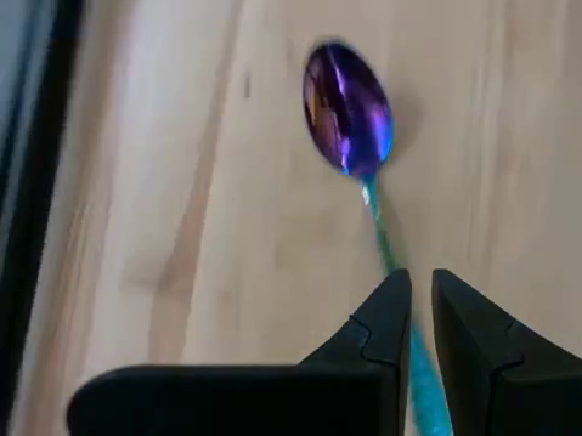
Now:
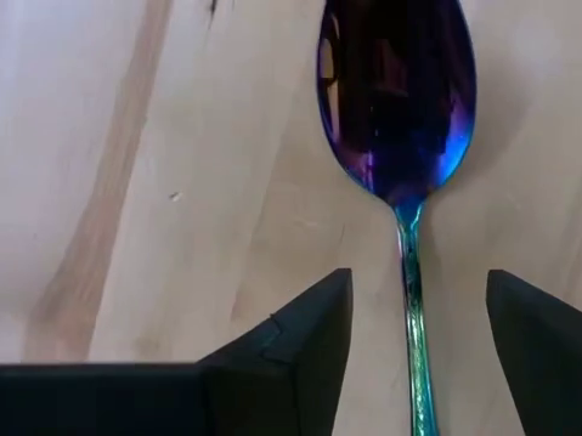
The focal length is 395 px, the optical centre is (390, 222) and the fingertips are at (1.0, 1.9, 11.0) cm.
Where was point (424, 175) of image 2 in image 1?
[373, 156]
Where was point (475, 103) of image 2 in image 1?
[390, 111]
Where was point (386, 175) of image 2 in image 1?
[350, 161]
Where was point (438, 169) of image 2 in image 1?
[378, 153]
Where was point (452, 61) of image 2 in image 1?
[372, 93]
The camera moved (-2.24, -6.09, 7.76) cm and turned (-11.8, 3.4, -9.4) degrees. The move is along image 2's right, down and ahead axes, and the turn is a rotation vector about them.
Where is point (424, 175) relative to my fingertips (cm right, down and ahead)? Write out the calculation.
Match in image 1: (373, 156)
Lens distortion: small
Without the rotation = (373, 156) rotated by (11.8, -3.4, 9.4) degrees = (366, 64)
Disparity in y = 64 - 175 = -111 px
Pixels from centre = 64 - 222 = -158 px
Depth = (focal length · move down - pixels from centre · move ahead) / disparity = (395 · (-6.09) - (-158) · 7.76) / (-111) = (-2405.55 - (-1226.08)) / (-111) = -1179.47 / (-111) = 10.6 cm
Right of the camera = (x - centre x) · depth / focal length = (424 - 390) · 10.6 / 395 = 0.9 cm
Down from the camera = (y - centre y) · depth / focal length = (175 - 222) · 10.6 / 395 = -1.3 cm
Offset = (right, down, depth) - fingertips = (0.9, -1.3, 10.6) - (1.0, 1.9, 11.0) = (-0.1, -3.2, -0.4) cm
If I closed now, would that point be between the fingertips? no
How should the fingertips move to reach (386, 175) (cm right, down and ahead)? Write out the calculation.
Match in image 1: (350, 161)
Lens distortion: small
Without the rotation = (350, 161) rotated by (11.8, -3.4, 9.4) degrees = (341, 65)
Disparity in y = 65 - 175 = -110 px
Pixels from centre = 65 - 222 = -157 px
Depth = (focal length · move down - pixels from centre · move ahead) / disparity = (395 · (-6.09) - (-157) · 7.76) / (-110) = (-2405.55 - (-1218.32)) / (-110) = -1187.23 / (-110) = 10.8 cm
Right of the camera = (x - centre x) · depth / focal length = (386 - 390) · 10.8 / 395 = -0.1 cm
Down from the camera = (y - centre y) · depth / focal length = (175 - 222) · 10.8 / 395 = -1.3 cm
Offset = (right, down, depth) - fingertips = (-0.1, -1.3, 10.8) - (1.0, 1.9, 11.0) = (-1.1, -3.2, -0.2) cm
If I closed now, would that point be between the fingertips? no
